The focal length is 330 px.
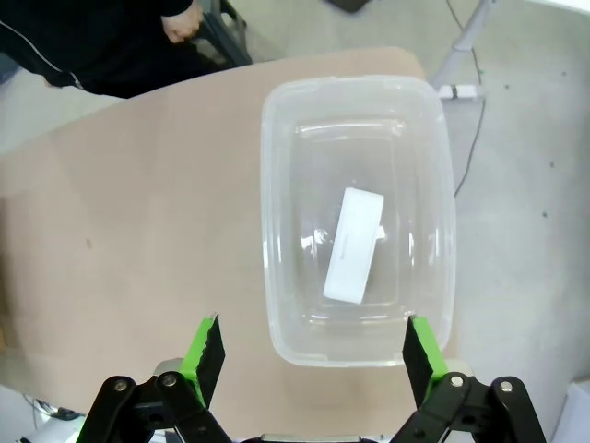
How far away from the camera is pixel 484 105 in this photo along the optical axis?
124.9cm

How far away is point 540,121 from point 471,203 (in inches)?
22.28

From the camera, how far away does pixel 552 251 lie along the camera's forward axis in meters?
1.213

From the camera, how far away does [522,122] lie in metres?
1.222

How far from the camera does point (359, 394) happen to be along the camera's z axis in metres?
0.458

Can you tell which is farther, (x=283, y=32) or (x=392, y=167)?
(x=283, y=32)

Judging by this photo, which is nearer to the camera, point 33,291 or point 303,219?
point 303,219

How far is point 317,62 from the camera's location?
45.7 cm

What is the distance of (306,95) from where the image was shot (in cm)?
37.8

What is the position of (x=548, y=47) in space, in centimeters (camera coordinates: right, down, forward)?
(129.5, -92.6, 117.5)

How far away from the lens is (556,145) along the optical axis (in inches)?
47.10

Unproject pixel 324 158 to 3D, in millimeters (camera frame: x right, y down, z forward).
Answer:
(40, -98, 459)

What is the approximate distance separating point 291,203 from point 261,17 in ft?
4.398

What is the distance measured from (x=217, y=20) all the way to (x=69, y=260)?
85.0 centimetres

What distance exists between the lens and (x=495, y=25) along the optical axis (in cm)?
121.8

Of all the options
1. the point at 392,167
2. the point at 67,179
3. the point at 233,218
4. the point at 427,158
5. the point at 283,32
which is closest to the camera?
the point at 427,158

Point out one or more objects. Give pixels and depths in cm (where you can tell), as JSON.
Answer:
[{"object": "bare white clock", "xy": [355, 244], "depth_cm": 38.6}, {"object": "clear plastic bin", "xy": [277, 185]}]

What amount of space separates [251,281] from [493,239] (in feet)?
3.943
